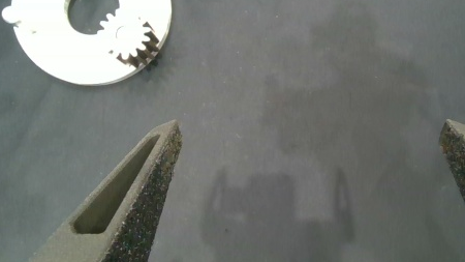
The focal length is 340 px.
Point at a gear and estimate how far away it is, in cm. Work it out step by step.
Location: (126, 32)
Opposite edges: (116, 57), (141, 19)
Apparent size = √((141 - 116)² + (57 - 19)²) = 45 px
Real size ≈ 3.9 cm
Distance = focal length × real size / apparent size = 340 × 3.9 / 45 = 29.5 cm
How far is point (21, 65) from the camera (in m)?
0.302
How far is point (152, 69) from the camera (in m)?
0.306
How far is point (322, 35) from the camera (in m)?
0.314
